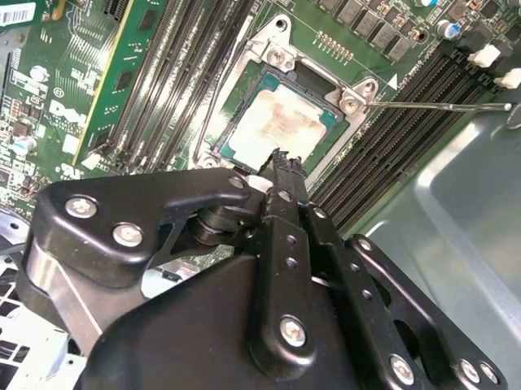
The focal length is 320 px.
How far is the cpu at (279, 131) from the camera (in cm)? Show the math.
Real span ≈ 4.8 cm
Edges: (255, 169), (302, 97)
Apparent span = √((302 - 255)² + (169 - 97)²) = 86 px
Distance from the camera = focal length · real span / apparent span = 320 · 4.8 / 86 = 17.9 cm
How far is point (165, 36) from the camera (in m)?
0.15
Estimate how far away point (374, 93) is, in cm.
17.0
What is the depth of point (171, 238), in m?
0.10
